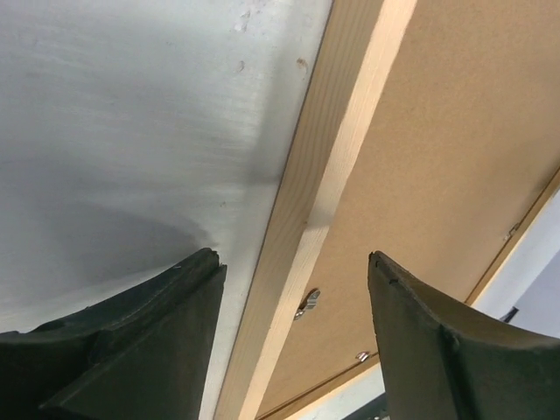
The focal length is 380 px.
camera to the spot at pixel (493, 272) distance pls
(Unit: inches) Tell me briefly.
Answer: Estimated at 16.9 inches.
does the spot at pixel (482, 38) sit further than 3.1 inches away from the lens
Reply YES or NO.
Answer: YES
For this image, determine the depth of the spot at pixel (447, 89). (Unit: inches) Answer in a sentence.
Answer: The camera is 7.0 inches from the spot at pixel (447, 89).
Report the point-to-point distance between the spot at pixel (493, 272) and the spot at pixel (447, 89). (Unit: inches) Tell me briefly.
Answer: Best guess: 13.1 inches.
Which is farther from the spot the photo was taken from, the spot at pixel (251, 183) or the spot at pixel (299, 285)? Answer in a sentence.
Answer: My answer is the spot at pixel (299, 285).
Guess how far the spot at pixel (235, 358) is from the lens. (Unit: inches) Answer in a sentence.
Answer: It's about 8.3 inches away.
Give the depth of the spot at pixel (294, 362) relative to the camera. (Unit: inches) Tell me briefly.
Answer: Estimated at 9.9 inches.
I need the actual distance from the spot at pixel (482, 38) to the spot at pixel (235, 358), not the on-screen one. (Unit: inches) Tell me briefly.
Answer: Approximately 8.1 inches.
